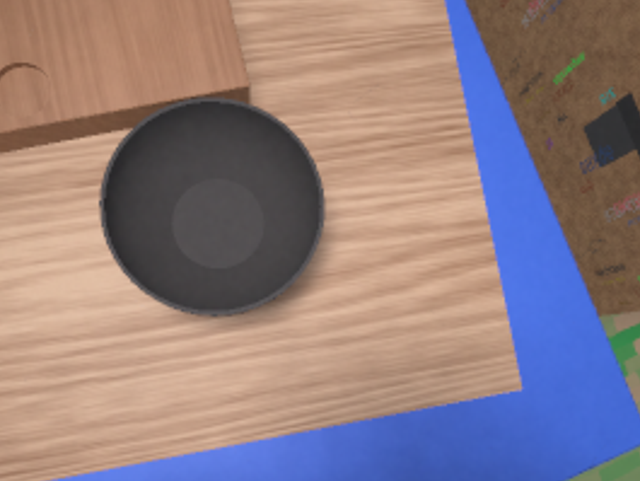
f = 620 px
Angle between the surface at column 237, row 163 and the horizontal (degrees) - 37 degrees
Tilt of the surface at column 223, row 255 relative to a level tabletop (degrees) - 2 degrees
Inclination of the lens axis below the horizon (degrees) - 77 degrees
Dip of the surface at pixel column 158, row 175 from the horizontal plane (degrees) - 44 degrees
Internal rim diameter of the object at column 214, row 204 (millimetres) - 94 mm
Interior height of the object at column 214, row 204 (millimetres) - 38 mm
